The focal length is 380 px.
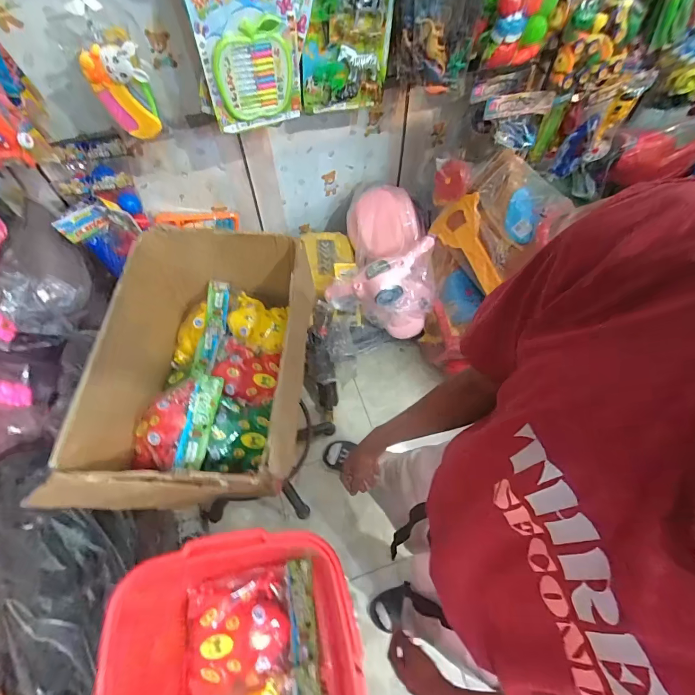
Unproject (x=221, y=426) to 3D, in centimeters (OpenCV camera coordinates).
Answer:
(-23.3, 14.7, 70.0)

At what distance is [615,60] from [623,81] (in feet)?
0.421

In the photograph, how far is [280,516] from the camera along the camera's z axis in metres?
1.301

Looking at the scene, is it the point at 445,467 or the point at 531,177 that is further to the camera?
the point at 531,177

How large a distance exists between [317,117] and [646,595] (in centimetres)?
133.4

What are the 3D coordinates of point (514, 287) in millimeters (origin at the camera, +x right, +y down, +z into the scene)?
(140, -50, 315)

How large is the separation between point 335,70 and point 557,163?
2.699 feet

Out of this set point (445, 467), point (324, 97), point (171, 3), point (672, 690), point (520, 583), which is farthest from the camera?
point (324, 97)

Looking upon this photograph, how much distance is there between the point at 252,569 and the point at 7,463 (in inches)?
27.06

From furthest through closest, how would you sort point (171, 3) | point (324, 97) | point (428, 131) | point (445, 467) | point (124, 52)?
point (428, 131), point (324, 97), point (171, 3), point (124, 52), point (445, 467)

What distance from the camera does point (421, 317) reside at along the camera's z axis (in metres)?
1.277

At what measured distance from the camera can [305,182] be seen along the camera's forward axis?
1.432m

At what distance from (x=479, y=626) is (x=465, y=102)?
151.3cm

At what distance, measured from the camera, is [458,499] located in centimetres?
34.8

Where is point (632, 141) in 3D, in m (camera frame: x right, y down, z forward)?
(1.031, -0.747, 1.362)

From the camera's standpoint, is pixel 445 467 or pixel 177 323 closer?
pixel 445 467

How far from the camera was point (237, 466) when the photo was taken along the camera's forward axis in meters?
0.706

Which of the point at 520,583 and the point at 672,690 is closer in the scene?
the point at 672,690

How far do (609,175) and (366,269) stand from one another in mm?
1028

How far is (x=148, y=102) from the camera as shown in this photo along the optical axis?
2.744ft

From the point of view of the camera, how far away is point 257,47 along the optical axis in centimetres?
81.5

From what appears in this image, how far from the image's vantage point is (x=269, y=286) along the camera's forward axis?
86.9 cm

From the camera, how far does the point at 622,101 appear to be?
121.8 cm
